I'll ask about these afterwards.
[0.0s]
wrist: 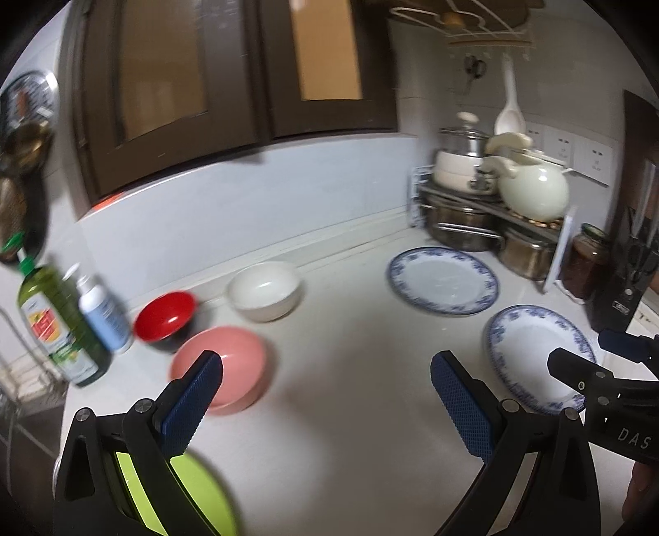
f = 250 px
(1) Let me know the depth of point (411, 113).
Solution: It's roughly 527 millimetres from the lens.
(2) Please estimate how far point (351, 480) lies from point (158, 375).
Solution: Looks like 317 millimetres.
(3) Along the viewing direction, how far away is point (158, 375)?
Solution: About 314 millimetres from the camera.
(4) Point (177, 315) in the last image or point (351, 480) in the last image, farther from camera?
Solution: Point (177, 315) in the last image is further.
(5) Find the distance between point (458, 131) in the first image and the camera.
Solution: Around 429 millimetres.
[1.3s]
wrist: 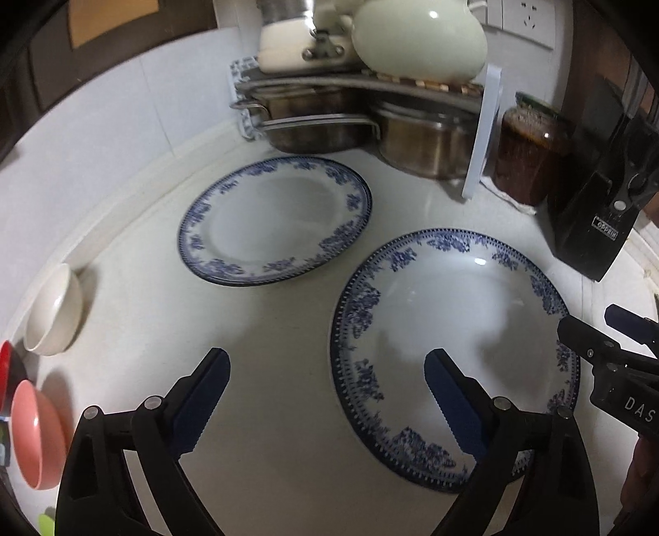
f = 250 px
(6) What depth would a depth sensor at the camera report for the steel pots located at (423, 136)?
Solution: Close to 248 millimetres.
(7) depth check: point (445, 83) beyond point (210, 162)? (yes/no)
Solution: No
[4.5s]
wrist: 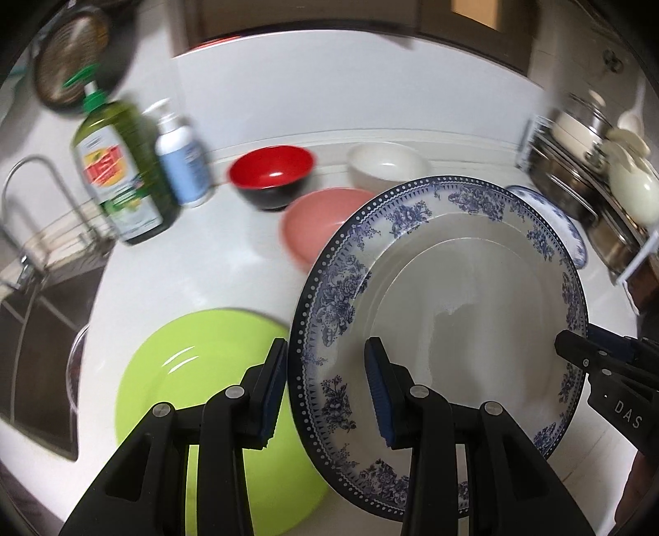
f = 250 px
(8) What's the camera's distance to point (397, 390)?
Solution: Somewhere near 78 millimetres.
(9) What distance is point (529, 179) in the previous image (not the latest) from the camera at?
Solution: Point (529, 179) in the previous image (not the latest) sits about 224 millimetres away.
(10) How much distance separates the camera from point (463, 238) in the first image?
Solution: Roughly 511 millimetres.
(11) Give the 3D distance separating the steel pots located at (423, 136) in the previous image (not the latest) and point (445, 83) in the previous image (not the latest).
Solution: Best guess: 76 millimetres.
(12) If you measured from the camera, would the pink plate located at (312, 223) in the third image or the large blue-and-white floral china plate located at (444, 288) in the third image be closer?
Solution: It looks like the large blue-and-white floral china plate is nearer.
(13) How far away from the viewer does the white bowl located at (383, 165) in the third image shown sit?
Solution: It's about 381 millimetres away.
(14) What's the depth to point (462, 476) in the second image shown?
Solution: 102 millimetres.
